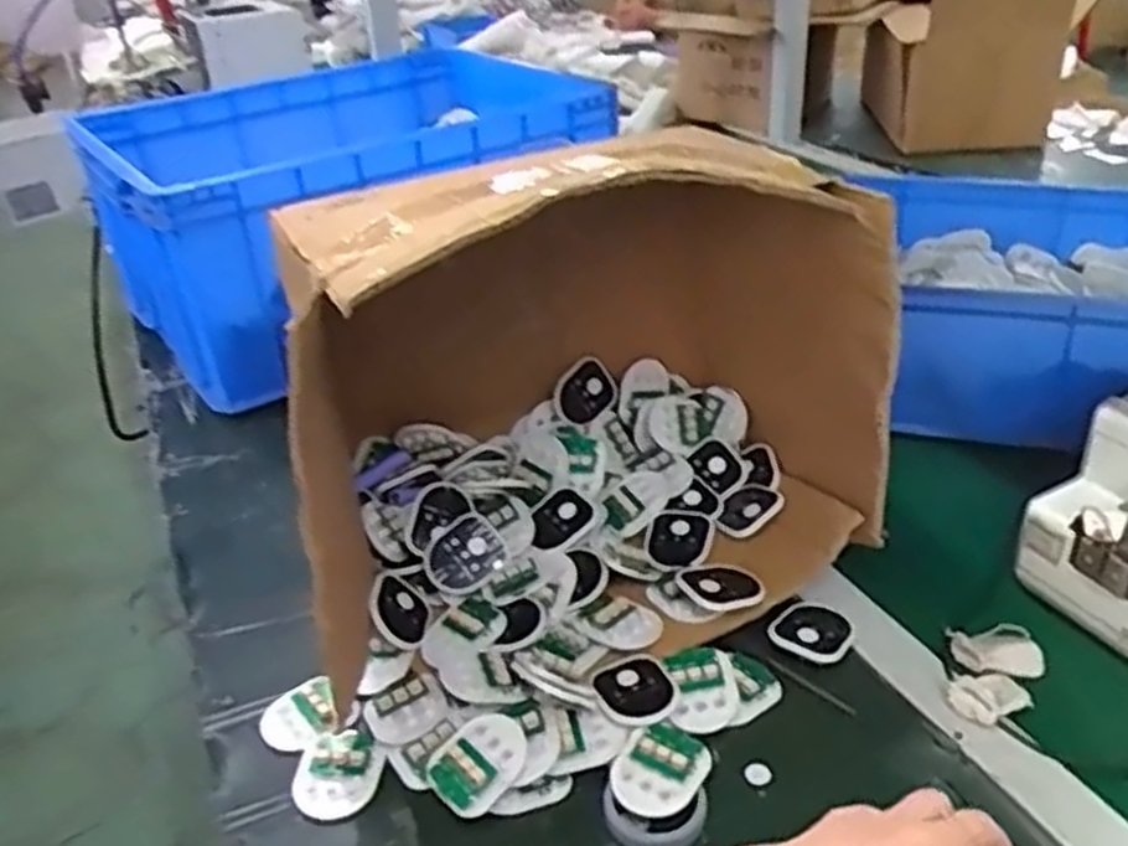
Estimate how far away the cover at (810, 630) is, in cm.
64.5
